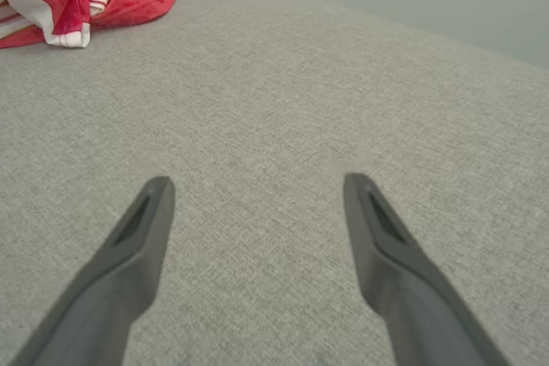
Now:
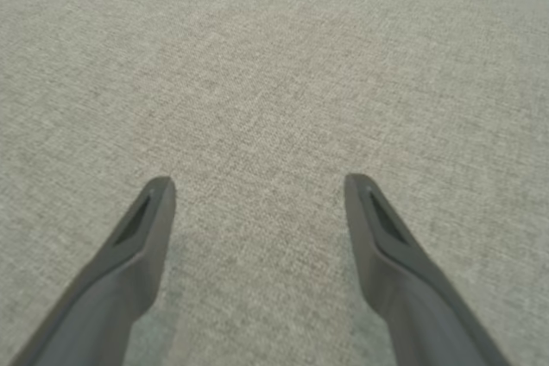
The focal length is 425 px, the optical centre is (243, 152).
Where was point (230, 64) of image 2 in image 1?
out of view
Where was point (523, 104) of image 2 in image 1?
out of view
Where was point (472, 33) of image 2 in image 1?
out of view
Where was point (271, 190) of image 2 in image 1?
out of view
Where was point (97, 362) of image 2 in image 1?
on the gripper
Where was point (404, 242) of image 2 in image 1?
on the gripper
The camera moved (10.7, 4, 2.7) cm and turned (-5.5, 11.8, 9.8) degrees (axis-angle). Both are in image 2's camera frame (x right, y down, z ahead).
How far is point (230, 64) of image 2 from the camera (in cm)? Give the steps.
In image 1: out of view, so can't triangulate
Depth by eye: about 17.3 cm
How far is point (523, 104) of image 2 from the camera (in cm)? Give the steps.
In image 1: out of view, so can't triangulate
Depth by eye: about 15.6 cm
